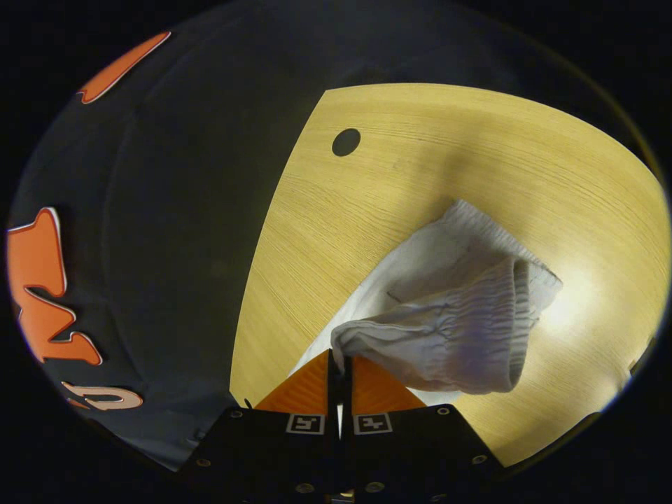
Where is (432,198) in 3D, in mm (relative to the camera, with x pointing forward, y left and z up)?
(220, -105, 66)

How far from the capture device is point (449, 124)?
203mm

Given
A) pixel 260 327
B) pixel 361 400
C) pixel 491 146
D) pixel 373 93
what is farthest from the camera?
pixel 260 327

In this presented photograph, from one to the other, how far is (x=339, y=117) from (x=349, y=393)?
0.407 meters

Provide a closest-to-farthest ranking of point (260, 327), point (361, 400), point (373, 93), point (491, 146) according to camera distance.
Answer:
point (361, 400) → point (491, 146) → point (373, 93) → point (260, 327)

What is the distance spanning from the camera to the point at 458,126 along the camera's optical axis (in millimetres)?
196

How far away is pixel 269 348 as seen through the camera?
0.401 m

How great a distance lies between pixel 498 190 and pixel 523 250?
7.1cm

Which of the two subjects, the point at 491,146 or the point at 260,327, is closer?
the point at 491,146

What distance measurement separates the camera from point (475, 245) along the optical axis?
0.601 ft

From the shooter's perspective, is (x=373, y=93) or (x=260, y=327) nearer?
(x=373, y=93)

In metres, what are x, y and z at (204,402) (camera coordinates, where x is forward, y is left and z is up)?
(0.536, 0.494, -0.632)

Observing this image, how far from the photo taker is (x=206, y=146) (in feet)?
0.873

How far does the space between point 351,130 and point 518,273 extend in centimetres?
31.0

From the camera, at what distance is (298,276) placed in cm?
34.9

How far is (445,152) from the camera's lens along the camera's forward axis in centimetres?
20.9

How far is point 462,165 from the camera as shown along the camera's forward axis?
0.197 meters

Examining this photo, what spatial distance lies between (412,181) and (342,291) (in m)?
0.179

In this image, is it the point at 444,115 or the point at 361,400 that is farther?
the point at 444,115

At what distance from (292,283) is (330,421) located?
11.97 inches

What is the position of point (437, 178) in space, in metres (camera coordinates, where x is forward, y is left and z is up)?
(0.217, -0.112, 0.092)

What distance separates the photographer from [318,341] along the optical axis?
0.306 m

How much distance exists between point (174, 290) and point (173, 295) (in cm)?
1.2
